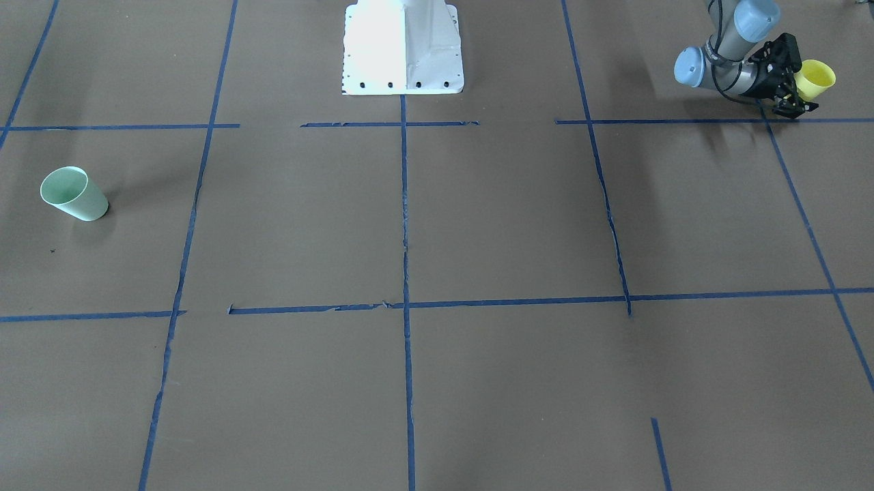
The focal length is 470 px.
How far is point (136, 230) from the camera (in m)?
0.873
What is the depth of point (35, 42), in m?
1.033
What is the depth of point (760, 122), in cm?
104.7
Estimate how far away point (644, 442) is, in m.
0.755
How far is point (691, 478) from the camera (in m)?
0.743
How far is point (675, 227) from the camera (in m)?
0.925
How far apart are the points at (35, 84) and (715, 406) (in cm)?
146.1
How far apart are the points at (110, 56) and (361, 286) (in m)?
0.788
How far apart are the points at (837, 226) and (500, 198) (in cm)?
67.8
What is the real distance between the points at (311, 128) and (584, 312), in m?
0.654
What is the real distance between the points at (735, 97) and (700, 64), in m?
0.157
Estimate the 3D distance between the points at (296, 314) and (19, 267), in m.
0.496
